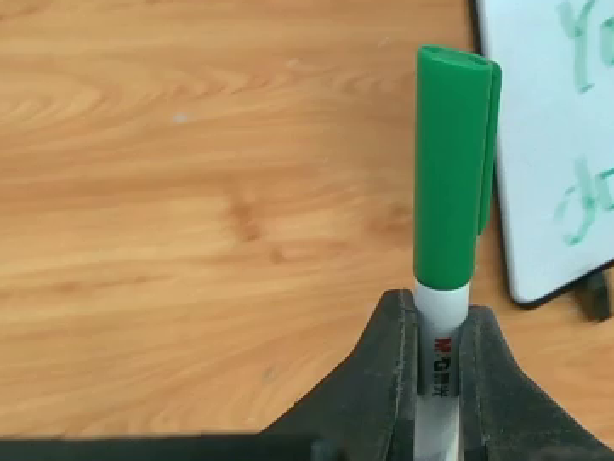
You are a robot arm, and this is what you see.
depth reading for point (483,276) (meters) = 0.435
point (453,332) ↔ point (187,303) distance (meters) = 0.318
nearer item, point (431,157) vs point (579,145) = point (431,157)
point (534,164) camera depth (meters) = 0.352
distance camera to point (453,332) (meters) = 0.123
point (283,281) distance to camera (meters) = 0.433
